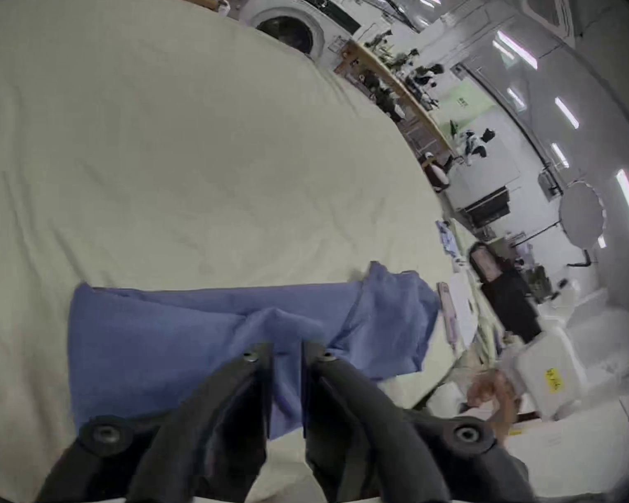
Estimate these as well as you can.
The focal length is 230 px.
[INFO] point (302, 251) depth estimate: 282 millimetres.
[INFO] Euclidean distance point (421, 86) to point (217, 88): 4562 millimetres.
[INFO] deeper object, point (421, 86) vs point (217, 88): Point (421, 86).
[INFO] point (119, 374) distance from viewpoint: 106 millimetres.
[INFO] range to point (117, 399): 98 millimetres.
